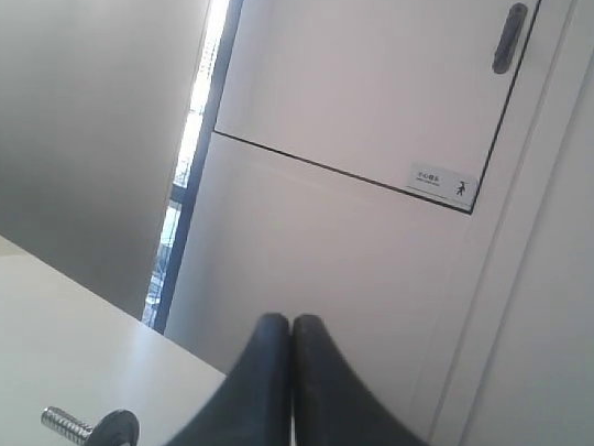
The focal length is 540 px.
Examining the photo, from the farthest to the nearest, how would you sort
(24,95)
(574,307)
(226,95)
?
(24,95), (226,95), (574,307)

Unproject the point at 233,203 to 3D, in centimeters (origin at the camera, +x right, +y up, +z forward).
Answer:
(-16.7, 5.3, 142.7)

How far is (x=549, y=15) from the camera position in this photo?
1019 millimetres

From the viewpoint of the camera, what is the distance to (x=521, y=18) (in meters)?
1.028

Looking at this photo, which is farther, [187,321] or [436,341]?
[187,321]

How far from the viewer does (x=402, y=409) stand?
1241 millimetres

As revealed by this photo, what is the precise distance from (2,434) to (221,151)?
0.883 metres

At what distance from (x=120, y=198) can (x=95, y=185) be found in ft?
0.366

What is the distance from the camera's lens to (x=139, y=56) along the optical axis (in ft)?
4.957

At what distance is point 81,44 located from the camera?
5.292 feet

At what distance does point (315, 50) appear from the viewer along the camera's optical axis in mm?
1238

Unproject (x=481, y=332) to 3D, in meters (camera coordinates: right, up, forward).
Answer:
(0.377, -0.223, 1.136)

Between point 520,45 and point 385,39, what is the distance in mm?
269

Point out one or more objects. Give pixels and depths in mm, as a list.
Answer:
- handle (506,36): 1037 mm

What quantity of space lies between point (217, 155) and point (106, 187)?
1.370 feet

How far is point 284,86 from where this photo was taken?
128.8 centimetres

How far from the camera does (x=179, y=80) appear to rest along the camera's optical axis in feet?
4.750

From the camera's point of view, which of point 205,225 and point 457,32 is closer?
point 457,32
